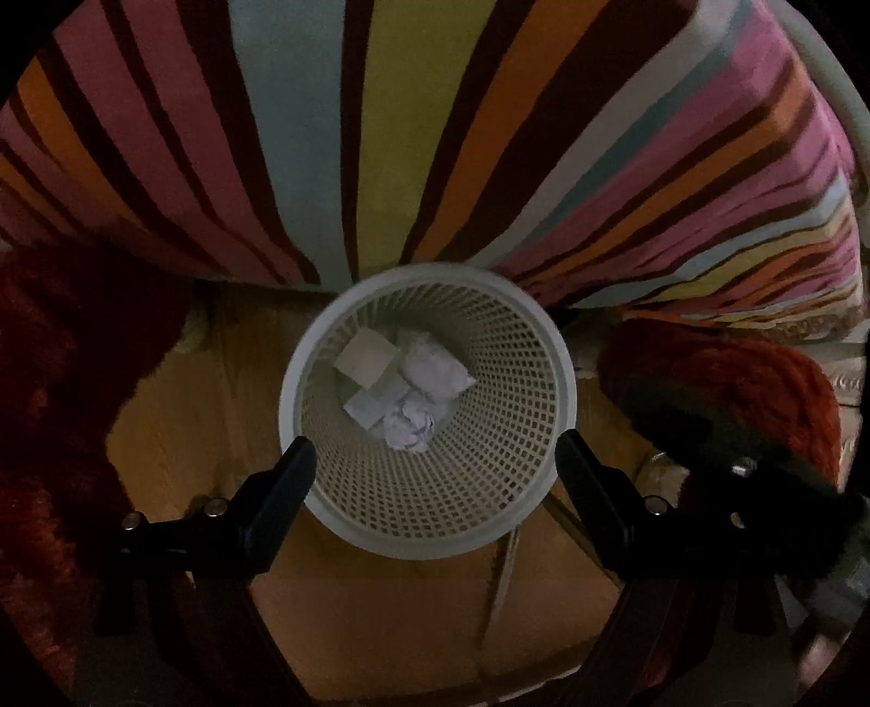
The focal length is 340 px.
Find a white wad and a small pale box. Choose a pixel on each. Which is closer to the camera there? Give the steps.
White wad: pixel (435, 370), depth: about 37.6 cm
Small pale box: pixel (366, 359), depth: about 34.0 cm
Depths: 34.0 < 37.6
Closer: small pale box
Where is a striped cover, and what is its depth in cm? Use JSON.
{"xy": [381, 136], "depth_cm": 10.1}
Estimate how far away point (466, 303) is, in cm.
30.8
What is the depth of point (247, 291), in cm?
41.2
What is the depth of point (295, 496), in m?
0.09
